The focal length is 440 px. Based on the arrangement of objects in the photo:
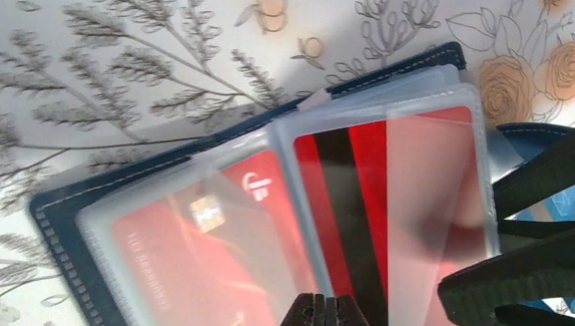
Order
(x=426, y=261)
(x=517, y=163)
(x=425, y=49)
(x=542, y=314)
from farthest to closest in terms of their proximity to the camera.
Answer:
(x=517, y=163)
(x=425, y=49)
(x=426, y=261)
(x=542, y=314)

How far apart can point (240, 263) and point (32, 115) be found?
75 millimetres

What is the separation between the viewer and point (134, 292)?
0.432ft

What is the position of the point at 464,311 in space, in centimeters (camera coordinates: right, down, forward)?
(5.1, 4.3, 12.1)

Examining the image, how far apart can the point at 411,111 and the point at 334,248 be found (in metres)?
0.05

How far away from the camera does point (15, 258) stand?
135 mm

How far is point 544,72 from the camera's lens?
0.605 feet

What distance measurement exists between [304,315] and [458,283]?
0.06 metres

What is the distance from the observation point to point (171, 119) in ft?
0.46

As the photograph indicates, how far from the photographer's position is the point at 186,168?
0.13 metres

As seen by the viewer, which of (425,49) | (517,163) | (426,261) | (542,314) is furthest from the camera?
(517,163)

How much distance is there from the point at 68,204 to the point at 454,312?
0.12 meters

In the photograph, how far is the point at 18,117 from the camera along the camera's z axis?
0.13 metres

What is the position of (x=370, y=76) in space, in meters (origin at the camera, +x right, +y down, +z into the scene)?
(0.030, -0.031, 0.155)

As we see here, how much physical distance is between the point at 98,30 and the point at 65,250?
0.07m

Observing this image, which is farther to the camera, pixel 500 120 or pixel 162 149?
pixel 500 120

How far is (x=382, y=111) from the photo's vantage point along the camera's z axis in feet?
0.41

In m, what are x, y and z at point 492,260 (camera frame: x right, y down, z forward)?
(0.056, 0.027, 0.114)

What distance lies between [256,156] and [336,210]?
0.099 ft

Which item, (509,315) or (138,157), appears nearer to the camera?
(509,315)

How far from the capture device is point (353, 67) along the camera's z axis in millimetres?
155

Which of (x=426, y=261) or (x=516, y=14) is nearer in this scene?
(x=426, y=261)

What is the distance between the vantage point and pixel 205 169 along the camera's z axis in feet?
0.44
